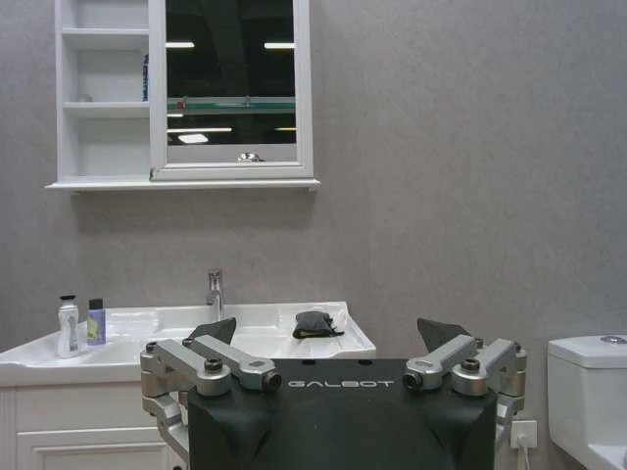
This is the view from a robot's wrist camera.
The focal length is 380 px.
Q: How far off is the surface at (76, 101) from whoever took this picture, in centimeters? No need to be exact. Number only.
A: 115
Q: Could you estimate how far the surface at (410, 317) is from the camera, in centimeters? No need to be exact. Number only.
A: 120
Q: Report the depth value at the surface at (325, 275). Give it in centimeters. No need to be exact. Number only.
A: 119
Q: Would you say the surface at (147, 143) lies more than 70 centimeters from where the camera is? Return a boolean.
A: true
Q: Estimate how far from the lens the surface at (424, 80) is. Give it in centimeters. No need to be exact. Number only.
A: 120
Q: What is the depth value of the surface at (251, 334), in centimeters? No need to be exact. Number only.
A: 113
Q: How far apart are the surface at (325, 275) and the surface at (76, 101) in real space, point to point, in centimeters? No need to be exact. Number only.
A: 92
